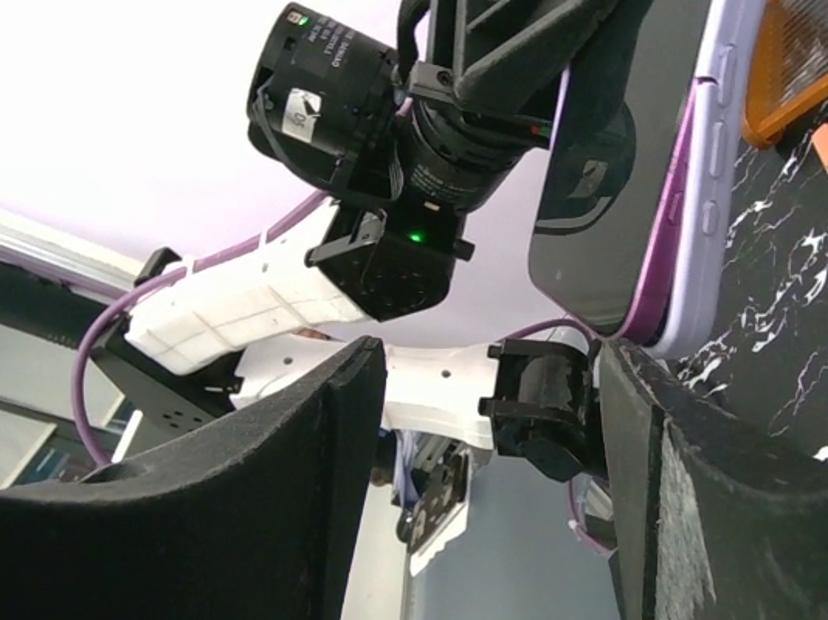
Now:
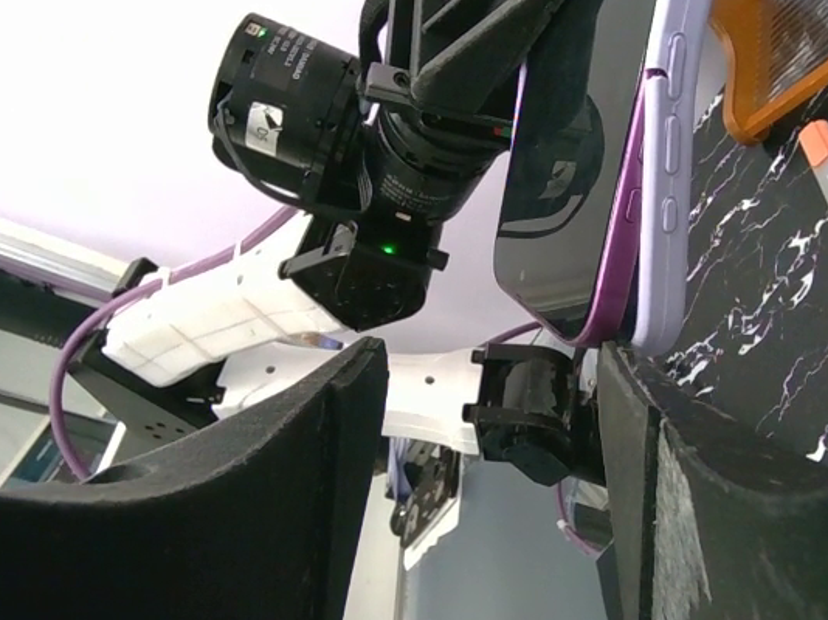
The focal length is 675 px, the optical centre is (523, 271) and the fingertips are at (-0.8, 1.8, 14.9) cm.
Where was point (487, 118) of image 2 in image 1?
[526, 118]
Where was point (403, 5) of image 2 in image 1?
[446, 4]
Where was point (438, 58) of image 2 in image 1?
[484, 59]
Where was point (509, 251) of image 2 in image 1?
[544, 248]
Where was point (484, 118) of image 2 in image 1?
[523, 118]
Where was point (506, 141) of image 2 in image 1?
[542, 140]
